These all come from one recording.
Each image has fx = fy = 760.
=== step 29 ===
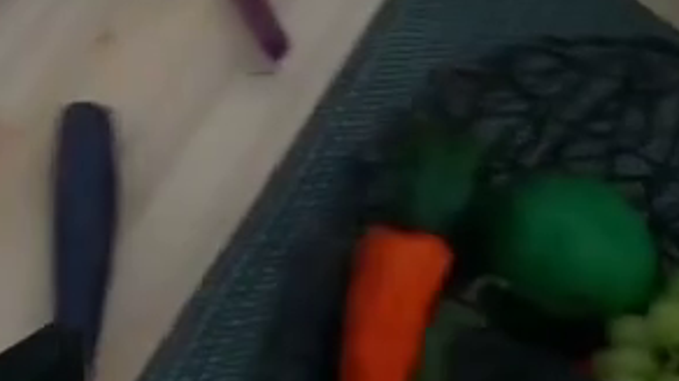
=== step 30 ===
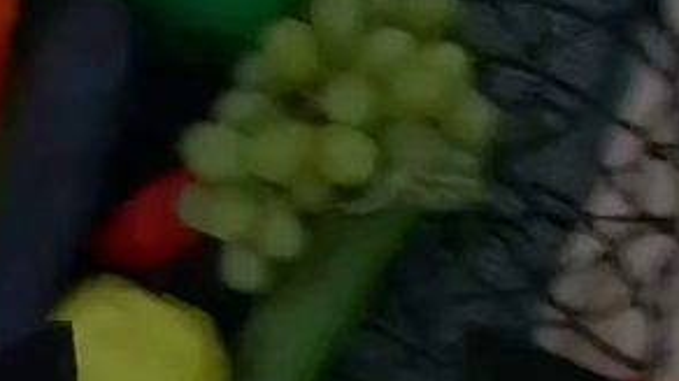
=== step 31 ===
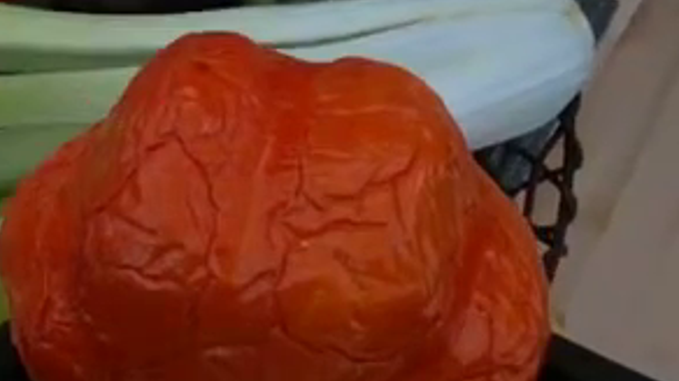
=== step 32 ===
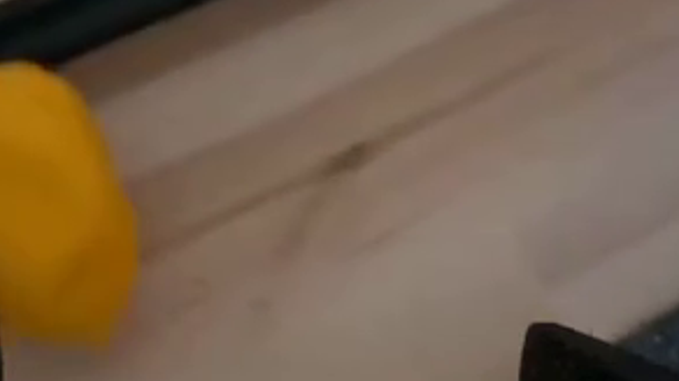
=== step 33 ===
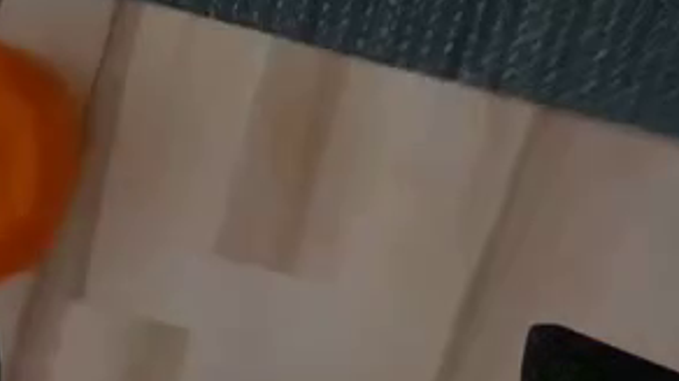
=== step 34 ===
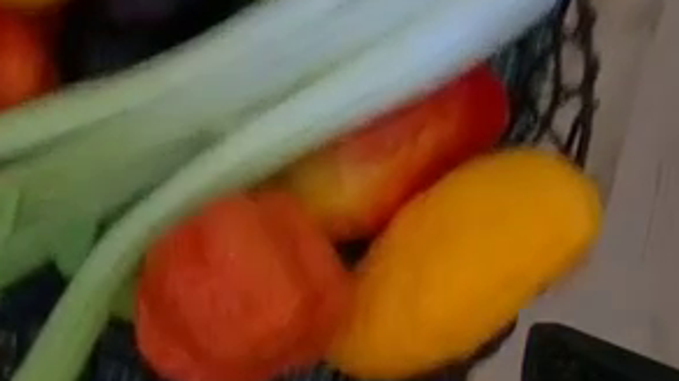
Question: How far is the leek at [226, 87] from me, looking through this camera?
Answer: 26.1cm

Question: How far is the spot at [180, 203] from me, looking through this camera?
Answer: 25.0cm

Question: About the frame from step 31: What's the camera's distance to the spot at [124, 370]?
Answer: 8.0cm

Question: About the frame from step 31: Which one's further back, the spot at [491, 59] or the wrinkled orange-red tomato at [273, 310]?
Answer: The spot at [491, 59]

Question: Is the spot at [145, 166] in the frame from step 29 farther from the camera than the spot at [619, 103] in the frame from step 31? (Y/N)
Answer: N

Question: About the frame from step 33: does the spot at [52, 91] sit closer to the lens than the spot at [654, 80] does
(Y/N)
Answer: Y

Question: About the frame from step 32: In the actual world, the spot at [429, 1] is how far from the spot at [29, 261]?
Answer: 15.5cm

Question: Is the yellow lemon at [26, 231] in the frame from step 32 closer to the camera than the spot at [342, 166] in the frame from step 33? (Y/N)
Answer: Y

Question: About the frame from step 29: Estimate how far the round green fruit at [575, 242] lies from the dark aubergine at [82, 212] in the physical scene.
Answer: 21.9cm

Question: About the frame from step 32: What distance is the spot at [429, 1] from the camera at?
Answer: 25.8cm

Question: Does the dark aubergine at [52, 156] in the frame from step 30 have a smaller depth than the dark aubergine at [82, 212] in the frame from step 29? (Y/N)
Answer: Y

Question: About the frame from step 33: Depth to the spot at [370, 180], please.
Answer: 26.5cm

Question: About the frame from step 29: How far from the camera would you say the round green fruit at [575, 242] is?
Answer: 35.5cm

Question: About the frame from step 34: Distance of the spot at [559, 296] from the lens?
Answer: 43.8cm

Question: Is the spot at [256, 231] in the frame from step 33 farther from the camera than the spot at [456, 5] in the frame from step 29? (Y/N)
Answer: N

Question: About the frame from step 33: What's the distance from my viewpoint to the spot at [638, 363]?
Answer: 9.8cm

